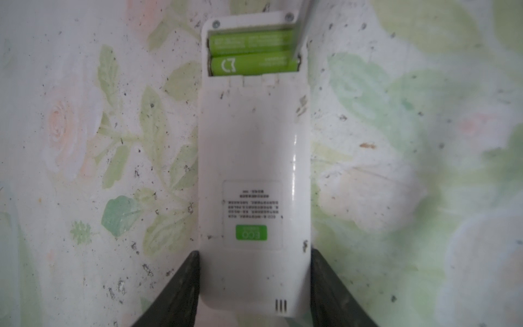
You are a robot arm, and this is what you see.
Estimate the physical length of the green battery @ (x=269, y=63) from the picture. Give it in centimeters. 4.3cm
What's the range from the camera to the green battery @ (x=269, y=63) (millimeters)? 88mm
